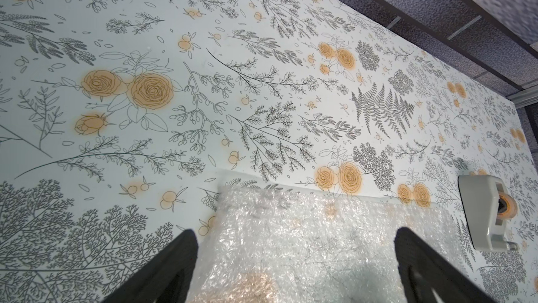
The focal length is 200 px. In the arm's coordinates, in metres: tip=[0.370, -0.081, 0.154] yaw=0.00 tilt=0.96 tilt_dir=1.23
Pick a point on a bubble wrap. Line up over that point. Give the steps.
Bubble wrap: at (293, 246)
Where the gripper would land: (236, 227)
Gap right in the image ≈ 0.063 m
Gap up in the image ≈ -0.020 m
Image right, in the arm's axes = (cos(yaw), sin(yaw)) = (cos(0.00), sin(0.00)) = (1.000, 0.000)
Image up, in the arm's axes = (-sin(yaw), cos(yaw)) = (0.000, 1.000)
Move = gap right * image right + gap up * image up = 0.063 * (1.000, 0.000) + (-0.020) * (0.000, 1.000) = (0.063, -0.020) m
Target = tip + move = (0.370, -0.081) + (0.063, -0.020) = (0.433, -0.101) m
Distance to move = sqrt(0.063^2 + (-0.020)^2) = 0.066 m
Lined up already (within 0.02 m)? 0.066 >= 0.02, so no
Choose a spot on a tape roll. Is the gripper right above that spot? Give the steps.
Tape roll: at (507, 203)
Where the gripper would land: (236, 227)
Gap right in the image ≈ 0.426 m
Gap up in the image ≈ 0.025 m
Image right, in the arm's axes = (cos(yaw), sin(yaw)) = (cos(0.00), sin(0.00)) = (1.000, 0.000)
Image up, in the arm's axes = (-sin(yaw), cos(yaw)) = (0.000, 1.000)
Move = gap right * image right + gap up * image up = 0.426 * (1.000, 0.000) + 0.025 * (0.000, 1.000) = (0.426, 0.025) m
Target = tip + move = (0.370, -0.081) + (0.426, 0.025) = (0.796, -0.056) m
Distance to move = sqrt(0.426^2 + 0.025^2) = 0.427 m
Lined up (within 0.02 m)? 0.427 >= 0.02, so no
